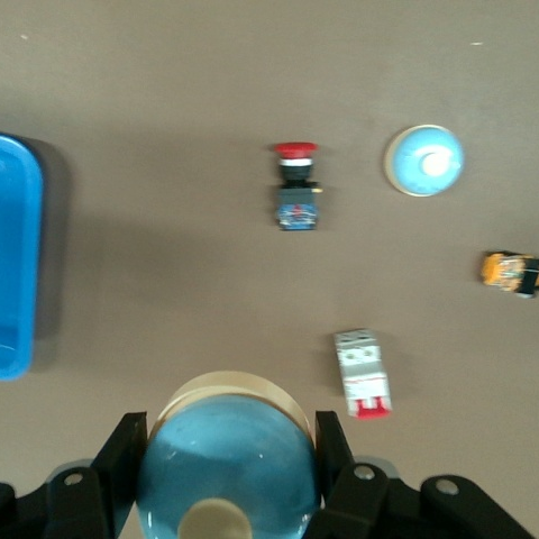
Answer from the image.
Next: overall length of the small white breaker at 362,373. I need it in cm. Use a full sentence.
In real life, the small white breaker at 362,373 is about 8.6 cm long.
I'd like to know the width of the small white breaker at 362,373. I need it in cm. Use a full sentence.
To grasp the small white breaker at 362,373, the gripper must open about 4.0 cm.
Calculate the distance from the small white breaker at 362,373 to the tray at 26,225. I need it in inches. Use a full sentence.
Taking depth into account, the small white breaker at 362,373 and the tray at 26,225 are 13.9 in apart.
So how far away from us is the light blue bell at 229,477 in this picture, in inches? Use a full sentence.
Seen from the camera, the light blue bell at 229,477 lies at a depth of 4.8 in.
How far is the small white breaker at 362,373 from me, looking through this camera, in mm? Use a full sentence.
Seen from the camera, the small white breaker at 362,373 lies at a depth of 411 mm.
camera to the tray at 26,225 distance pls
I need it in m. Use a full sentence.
Seen from the camera, the tray at 26,225 lies at a depth of 0.419 m.
